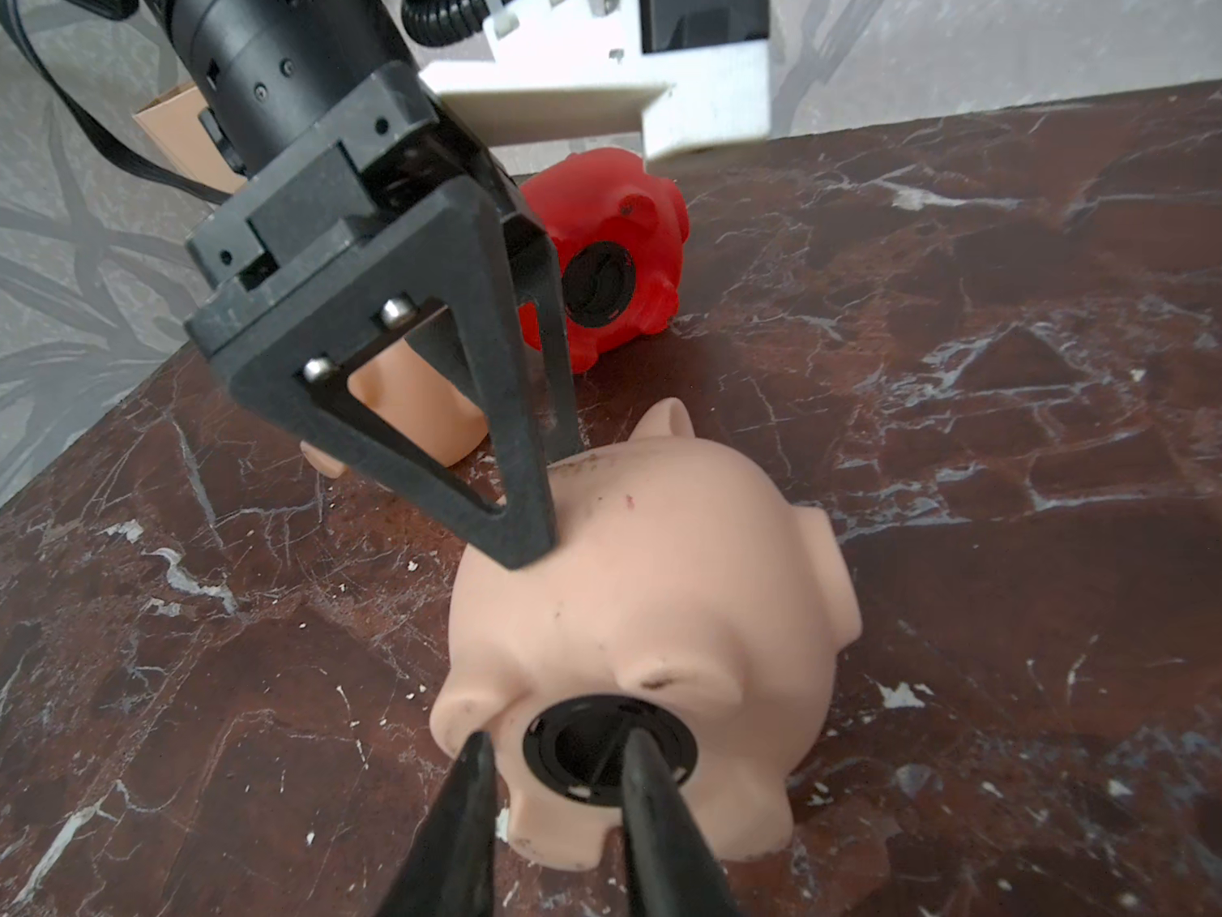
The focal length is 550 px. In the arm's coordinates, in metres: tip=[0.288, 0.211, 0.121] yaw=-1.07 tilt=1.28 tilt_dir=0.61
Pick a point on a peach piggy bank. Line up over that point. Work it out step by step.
Peach piggy bank: at (651, 593)
Going straight down, the gripper lands at: (680, 885)
Gap right in the image: about 0.018 m, after correcting for the viewing angle (in raw pixels, the point is left of the landing spot)
Gap up in the image: about 0.033 m
Image right, in the arm's axes = (cos(yaw), sin(yaw)) = (cos(-1.07), sin(-1.07)) = (0.480, -0.877)
Image up, in the arm's axes = (-sin(yaw), cos(yaw)) = (0.877, 0.480)
Move = gap right * image right + gap up * image up = 0.018 * (0.480, -0.877) + 0.033 * (0.877, 0.480) = (0.038, 0.000) m
Target = tip + move = (0.288, 0.211) + (0.038, 0.000) = (0.326, 0.211) m
Length of the move = sqrt(0.038^2 + 0.000^2) = 0.038 m
Lined up before moving (within 0.02 m)? 0.038 >= 0.02, so no
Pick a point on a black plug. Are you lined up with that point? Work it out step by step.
Black plug: at (575, 749)
Going straight down, the gripper lands at: (680, 885)
Gap right in the image: about -0.008 m
Gap up in the image: about 0.012 m
Image right, in the arm's axes = (cos(yaw), sin(yaw)) = (cos(-1.07), sin(-1.07)) = (0.480, -0.877)
Image up, in the arm's axes = (-sin(yaw), cos(yaw)) = (0.877, 0.480)
Move = gap right * image right + gap up * image up = -0.008 * (0.480, -0.877) + 0.012 * (0.877, 0.480) = (0.007, 0.013) m
Target = tip + move = (0.288, 0.211) + (0.007, 0.013) = (0.295, 0.224) m
Length of the move = sqrt(0.007^2 + 0.013^2) = 0.015 m
Lined up (within 0.02 m)? 0.015 < 0.02, so yes
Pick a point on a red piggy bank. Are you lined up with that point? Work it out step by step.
Red piggy bank: at (602, 203)
Going straight down, the gripper lands at: (680, 885)
Gap right in the image: about 0.018 m, after correcting for the viewing angle (in raw pixels, the point is left of the landing spot)
Gap up in the image: about 0.242 m
Image right, in the arm's axes = (cos(yaw), sin(yaw)) = (cos(-1.07), sin(-1.07)) = (0.480, -0.877)
Image up, in the arm's axes = (-sin(yaw), cos(yaw)) = (0.877, 0.480)
Move = gap right * image right + gap up * image up = 0.018 * (0.480, -0.877) + 0.242 * (0.877, 0.480) = (0.221, 0.100) m
Target = tip + move = (0.288, 0.211) + (0.221, 0.100) = (0.509, 0.311) m
Length of the move = sqrt(0.221^2 + 0.100^2) = 0.243 m
Lined up (within 0.02 m)? 0.243 >= 0.02, so no
